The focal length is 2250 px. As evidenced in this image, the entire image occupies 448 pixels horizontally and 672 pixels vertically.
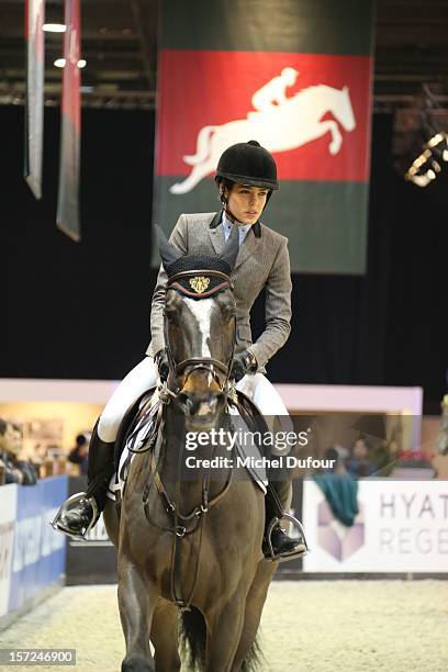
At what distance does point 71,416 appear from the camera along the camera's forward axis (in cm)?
2784

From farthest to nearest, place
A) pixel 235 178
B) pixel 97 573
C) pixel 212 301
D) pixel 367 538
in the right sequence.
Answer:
pixel 97 573
pixel 367 538
pixel 235 178
pixel 212 301

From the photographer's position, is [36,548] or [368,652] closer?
[368,652]

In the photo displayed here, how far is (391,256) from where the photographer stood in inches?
1283

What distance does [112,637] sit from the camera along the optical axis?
13.9m

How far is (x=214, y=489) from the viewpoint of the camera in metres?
7.64

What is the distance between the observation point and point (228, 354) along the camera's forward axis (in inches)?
272

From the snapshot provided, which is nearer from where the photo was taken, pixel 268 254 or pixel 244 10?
pixel 268 254

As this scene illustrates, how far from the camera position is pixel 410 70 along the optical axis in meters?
30.6

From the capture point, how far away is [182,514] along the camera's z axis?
7531 millimetres

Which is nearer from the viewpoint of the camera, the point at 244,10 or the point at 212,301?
the point at 212,301

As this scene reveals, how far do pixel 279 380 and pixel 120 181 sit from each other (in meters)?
3.53

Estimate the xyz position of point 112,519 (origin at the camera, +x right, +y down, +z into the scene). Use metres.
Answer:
(-0.46, 0.76, 9.34)

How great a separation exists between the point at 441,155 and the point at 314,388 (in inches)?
162

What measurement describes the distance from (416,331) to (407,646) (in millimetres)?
19657

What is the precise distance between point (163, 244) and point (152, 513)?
3.07ft

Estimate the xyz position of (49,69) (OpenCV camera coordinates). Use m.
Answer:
(-2.27, -3.47, 29.33)

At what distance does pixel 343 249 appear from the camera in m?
15.0

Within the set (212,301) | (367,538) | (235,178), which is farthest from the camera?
(367,538)

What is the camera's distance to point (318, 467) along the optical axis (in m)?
9.45

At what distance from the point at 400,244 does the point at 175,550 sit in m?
25.4

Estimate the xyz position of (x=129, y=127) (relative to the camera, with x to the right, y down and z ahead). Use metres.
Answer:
(-1.29, -2.84, 30.62)

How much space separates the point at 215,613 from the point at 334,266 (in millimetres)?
7370
